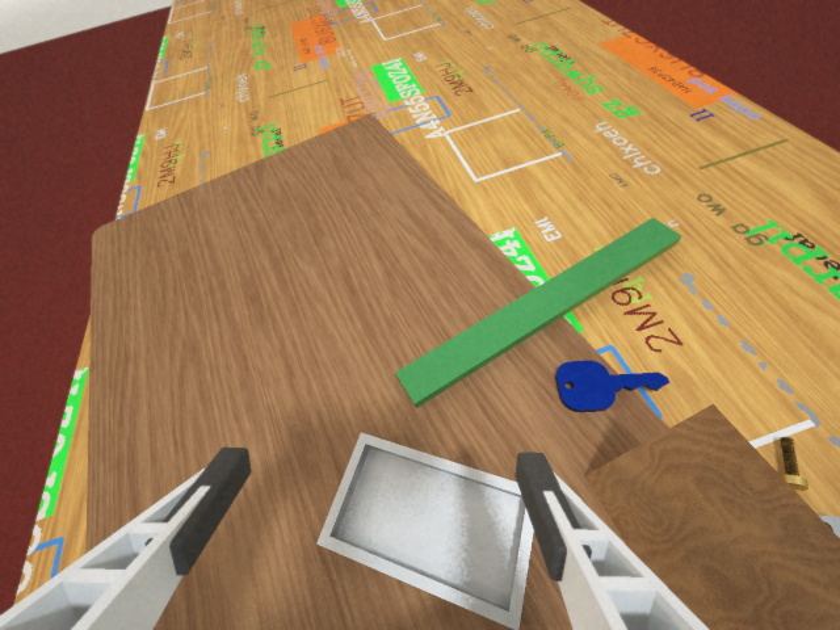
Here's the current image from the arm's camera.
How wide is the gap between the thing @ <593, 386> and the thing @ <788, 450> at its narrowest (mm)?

43 millimetres.

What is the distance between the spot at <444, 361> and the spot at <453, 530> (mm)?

73 millimetres.

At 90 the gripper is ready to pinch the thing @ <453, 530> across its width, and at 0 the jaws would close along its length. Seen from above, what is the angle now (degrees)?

18 deg.

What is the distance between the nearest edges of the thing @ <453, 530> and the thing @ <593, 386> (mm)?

40 millimetres.

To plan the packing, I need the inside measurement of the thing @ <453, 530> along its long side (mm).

70 millimetres.

